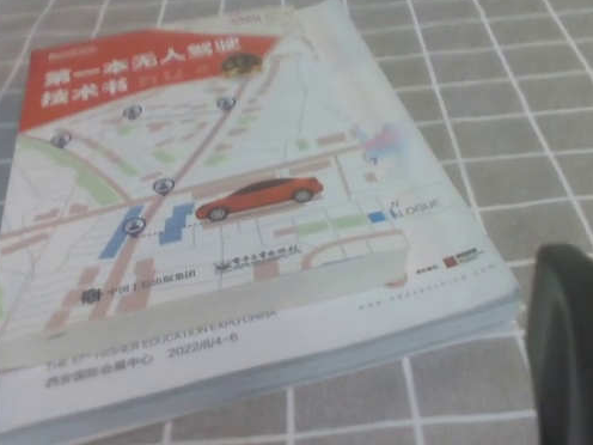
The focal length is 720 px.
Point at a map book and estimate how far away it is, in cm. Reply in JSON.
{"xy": [196, 175], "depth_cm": 35.1}
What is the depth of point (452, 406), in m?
0.280
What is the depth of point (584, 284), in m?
0.096
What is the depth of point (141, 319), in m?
0.289
